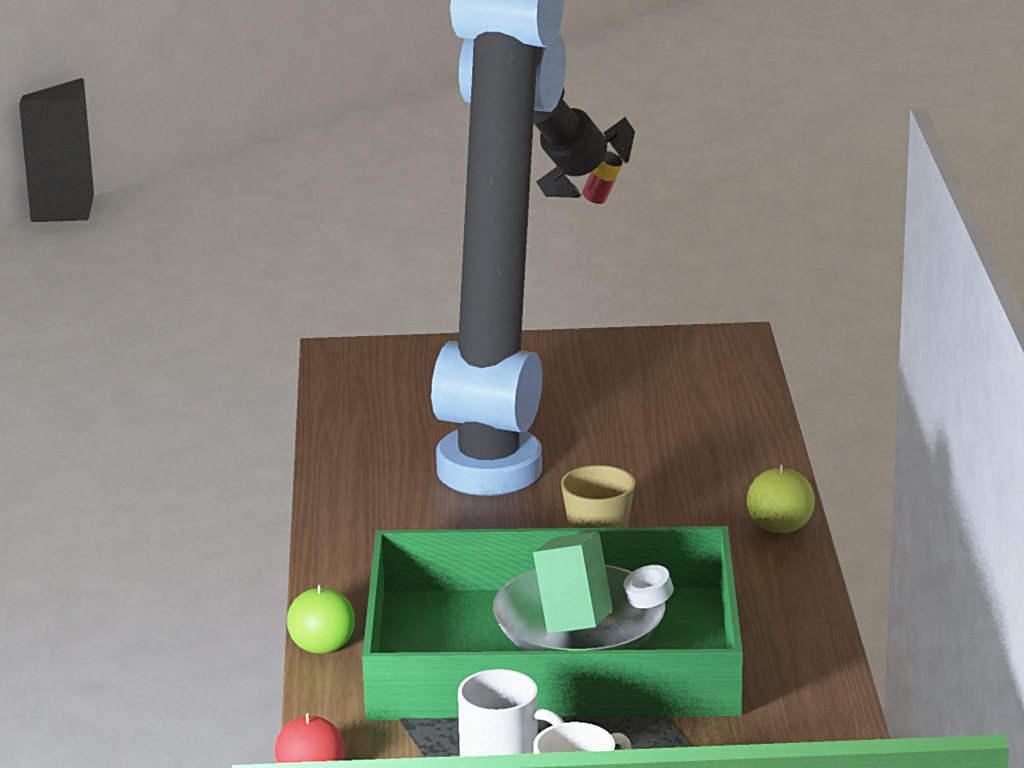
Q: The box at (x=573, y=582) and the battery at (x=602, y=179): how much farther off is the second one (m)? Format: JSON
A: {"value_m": 0.66}
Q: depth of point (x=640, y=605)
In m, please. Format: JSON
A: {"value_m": 3.07}
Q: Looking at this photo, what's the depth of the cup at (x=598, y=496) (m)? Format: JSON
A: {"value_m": 3.30}
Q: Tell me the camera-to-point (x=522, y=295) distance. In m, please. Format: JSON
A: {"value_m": 3.37}
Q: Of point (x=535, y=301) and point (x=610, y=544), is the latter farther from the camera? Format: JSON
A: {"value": false}
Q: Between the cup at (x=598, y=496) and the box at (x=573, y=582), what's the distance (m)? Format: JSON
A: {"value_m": 0.29}
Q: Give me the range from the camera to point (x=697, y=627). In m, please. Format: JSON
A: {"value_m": 3.12}
